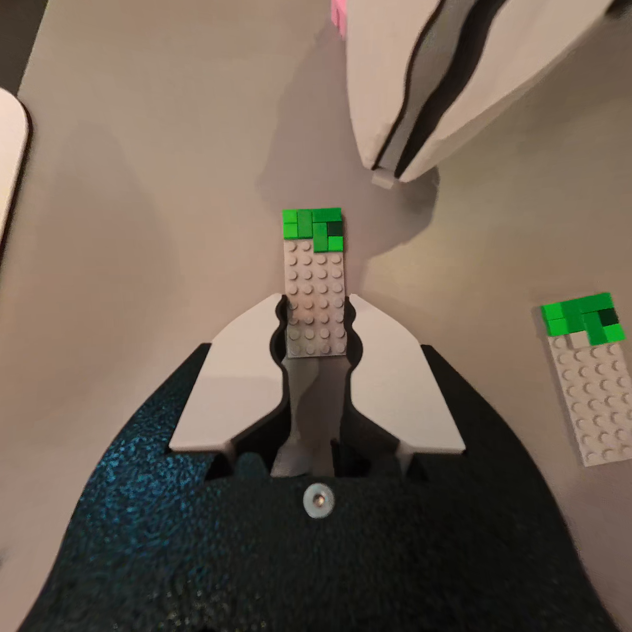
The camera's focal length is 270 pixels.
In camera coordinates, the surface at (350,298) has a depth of 0.12 meters.
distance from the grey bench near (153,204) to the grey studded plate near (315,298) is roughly 0.11 meters
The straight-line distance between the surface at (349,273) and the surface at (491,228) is 0.08 meters.
